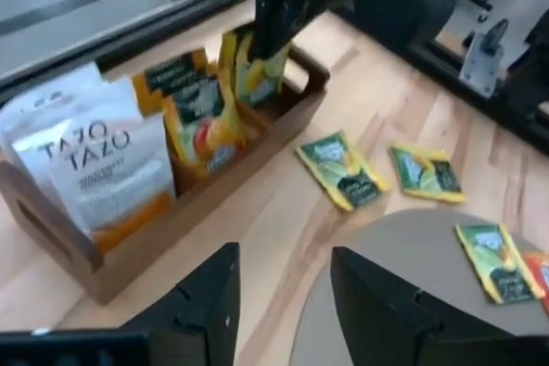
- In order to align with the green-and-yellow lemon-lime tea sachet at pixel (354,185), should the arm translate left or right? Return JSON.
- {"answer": "right"}
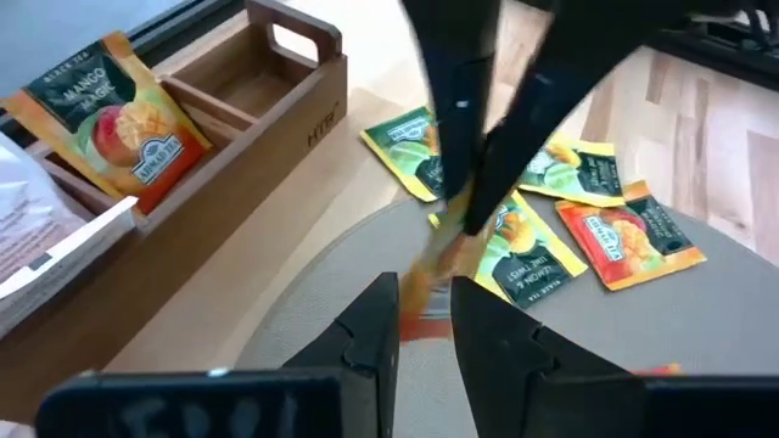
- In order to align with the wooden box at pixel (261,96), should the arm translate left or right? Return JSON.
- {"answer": "left"}
